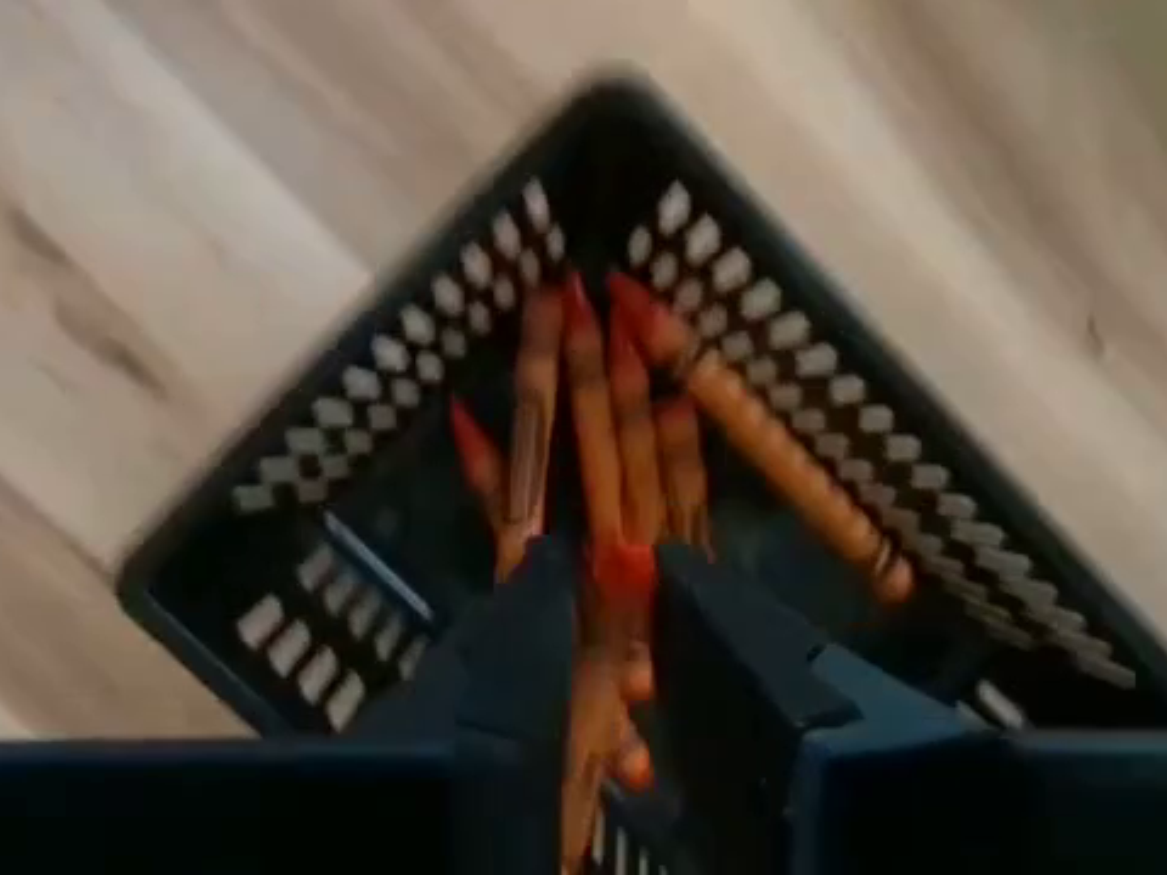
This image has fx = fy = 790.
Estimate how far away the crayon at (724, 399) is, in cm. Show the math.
Real size ≈ 9.2 cm
Endpoints: (609, 280), (910, 591)
Size in the image = √((910 − 609)² + (591 − 280)²) = 433 px
Depth = focal length × real size / size in the image = 790 × 9.2 / 433 = 16.8 cm
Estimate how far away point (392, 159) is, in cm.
16.7
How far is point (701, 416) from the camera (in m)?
0.168
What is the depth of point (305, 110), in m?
0.166
